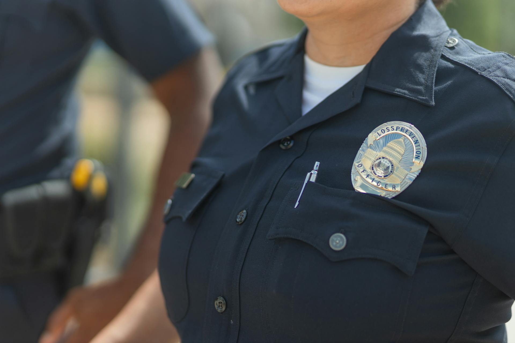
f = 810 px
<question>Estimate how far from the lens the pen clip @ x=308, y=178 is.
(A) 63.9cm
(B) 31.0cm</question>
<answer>(A) 63.9cm</answer>
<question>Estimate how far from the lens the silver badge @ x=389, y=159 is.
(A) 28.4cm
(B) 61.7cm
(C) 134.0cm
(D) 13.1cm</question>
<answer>(B) 61.7cm</answer>
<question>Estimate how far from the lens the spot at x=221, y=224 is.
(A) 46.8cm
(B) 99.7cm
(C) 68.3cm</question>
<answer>(C) 68.3cm</answer>
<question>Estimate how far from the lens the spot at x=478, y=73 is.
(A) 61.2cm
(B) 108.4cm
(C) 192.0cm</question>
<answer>(A) 61.2cm</answer>
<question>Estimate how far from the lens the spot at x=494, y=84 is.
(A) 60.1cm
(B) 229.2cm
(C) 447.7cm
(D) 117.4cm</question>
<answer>(A) 60.1cm</answer>
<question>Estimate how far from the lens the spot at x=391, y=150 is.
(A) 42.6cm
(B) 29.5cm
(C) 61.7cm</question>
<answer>(C) 61.7cm</answer>
